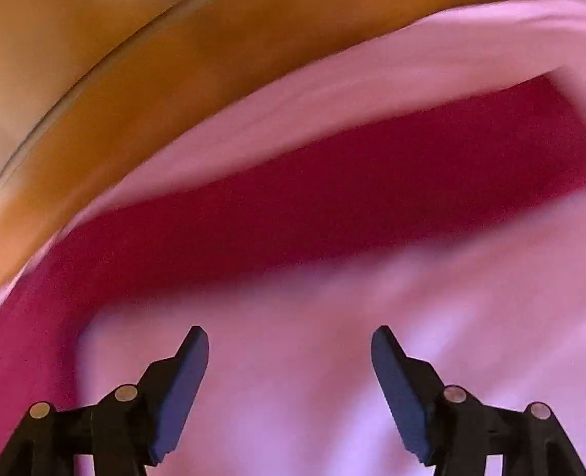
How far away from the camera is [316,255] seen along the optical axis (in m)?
0.20

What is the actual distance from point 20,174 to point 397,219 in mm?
679

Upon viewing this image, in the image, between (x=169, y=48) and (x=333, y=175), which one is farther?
(x=169, y=48)

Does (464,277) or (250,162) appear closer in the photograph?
(464,277)

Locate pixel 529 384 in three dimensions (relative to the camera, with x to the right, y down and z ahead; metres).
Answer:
(0.115, 0.069, 0.107)

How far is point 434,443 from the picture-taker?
60 millimetres

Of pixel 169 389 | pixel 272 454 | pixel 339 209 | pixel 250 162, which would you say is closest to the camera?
pixel 169 389

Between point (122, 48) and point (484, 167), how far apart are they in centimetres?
49.2

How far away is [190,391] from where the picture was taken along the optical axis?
93 millimetres

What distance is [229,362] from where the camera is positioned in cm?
18.0

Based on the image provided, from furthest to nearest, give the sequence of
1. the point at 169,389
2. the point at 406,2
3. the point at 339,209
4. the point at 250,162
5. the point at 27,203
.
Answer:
the point at 27,203 → the point at 406,2 → the point at 250,162 → the point at 339,209 → the point at 169,389

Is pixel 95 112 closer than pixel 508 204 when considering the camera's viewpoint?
No

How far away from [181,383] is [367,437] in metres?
0.10

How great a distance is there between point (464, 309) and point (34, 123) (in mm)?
652

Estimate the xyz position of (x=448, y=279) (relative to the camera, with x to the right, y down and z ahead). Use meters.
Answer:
(0.085, 0.022, 0.157)

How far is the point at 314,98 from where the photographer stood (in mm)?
311

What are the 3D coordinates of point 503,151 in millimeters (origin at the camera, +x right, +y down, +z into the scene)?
(151, -64, 184)

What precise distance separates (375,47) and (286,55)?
0.16m

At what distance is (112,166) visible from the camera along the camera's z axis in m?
0.51

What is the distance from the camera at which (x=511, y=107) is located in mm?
200

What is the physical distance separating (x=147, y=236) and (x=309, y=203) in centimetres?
15.1

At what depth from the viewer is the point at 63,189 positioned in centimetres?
50.9

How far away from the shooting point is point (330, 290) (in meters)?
0.18
